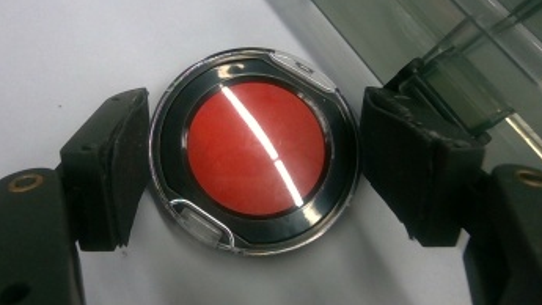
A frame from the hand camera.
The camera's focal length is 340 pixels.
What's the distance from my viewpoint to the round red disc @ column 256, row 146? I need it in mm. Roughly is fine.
~91 millimetres
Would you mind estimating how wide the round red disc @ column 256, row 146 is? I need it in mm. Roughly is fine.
~37 millimetres
